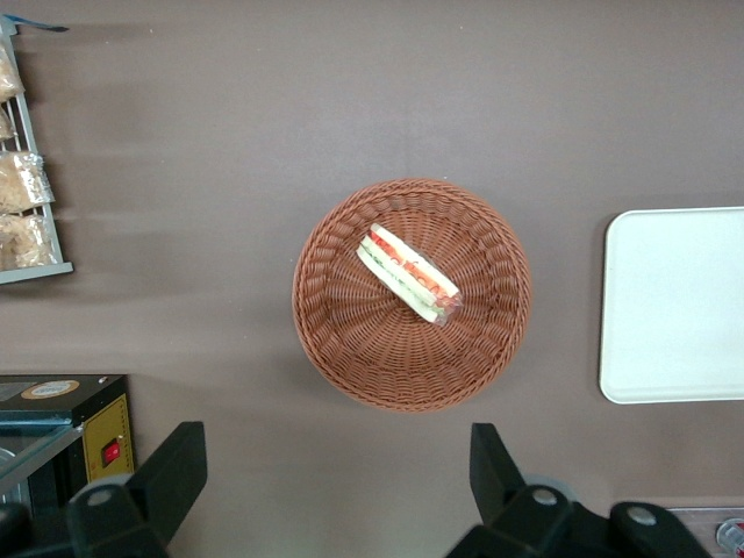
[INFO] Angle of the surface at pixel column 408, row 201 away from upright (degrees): 28
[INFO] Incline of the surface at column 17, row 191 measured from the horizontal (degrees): 10
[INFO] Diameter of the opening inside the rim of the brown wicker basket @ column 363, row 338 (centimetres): 27.3
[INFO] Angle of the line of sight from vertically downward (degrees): 8
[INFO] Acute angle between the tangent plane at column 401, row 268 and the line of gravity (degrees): 46
